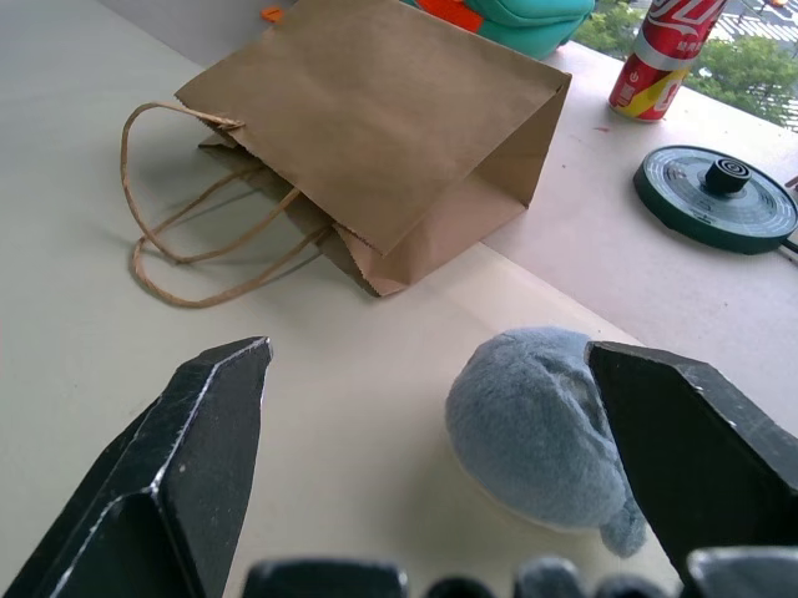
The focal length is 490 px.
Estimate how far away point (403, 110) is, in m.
0.267
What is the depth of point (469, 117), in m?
0.262
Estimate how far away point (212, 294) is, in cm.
26.1
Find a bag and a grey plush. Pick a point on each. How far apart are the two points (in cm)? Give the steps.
Bag: pixel (385, 112), depth ≈ 26.7 cm
Grey plush: pixel (536, 424), depth ≈ 15.3 cm
Offset in the image plane ≈ 14.9 cm
Depth offset = 26.7 - 15.3 = 11.4 cm
Straight-line distance = √(offset in the image plane² + depth offset²) = √(14.9² + 11.4²) = 18.8 cm
